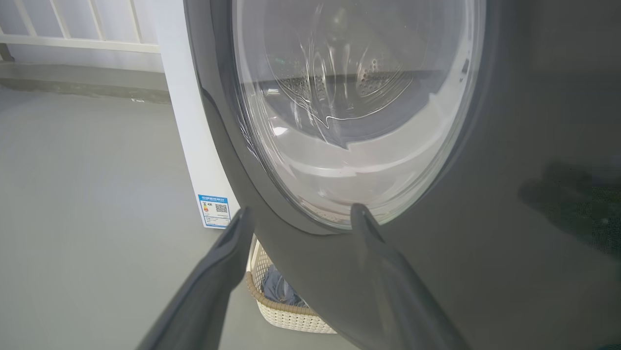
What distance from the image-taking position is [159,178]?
2.392ft

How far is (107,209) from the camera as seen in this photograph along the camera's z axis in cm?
62.1

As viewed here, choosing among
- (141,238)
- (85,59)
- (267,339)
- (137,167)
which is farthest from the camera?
(85,59)

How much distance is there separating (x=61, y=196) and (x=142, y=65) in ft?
2.462

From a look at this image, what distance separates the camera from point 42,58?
1067 millimetres

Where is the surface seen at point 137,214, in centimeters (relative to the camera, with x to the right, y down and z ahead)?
(-45.0, 10.2, 62.3)

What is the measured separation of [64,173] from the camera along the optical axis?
0.697m

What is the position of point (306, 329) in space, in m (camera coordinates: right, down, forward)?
(-0.007, 0.270, 0.426)

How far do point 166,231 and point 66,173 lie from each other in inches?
16.55

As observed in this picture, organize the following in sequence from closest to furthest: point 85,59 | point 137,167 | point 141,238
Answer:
point 141,238
point 137,167
point 85,59

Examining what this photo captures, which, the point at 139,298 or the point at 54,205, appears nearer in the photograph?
the point at 139,298

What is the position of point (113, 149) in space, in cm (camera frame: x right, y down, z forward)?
(-67.5, -8.6, 81.1)

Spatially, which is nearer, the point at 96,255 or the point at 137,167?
the point at 96,255

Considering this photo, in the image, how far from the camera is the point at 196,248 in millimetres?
568

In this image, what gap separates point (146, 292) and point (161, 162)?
444mm

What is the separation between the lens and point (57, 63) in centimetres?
108.6

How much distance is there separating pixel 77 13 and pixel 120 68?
25.9 centimetres

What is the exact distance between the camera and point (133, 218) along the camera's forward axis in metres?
0.610

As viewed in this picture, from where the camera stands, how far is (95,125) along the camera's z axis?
2.970ft

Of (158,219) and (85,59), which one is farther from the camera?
(85,59)

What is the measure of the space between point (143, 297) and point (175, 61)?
1.463ft

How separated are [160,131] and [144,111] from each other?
0.208 metres

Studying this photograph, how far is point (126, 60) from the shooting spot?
3.575 ft
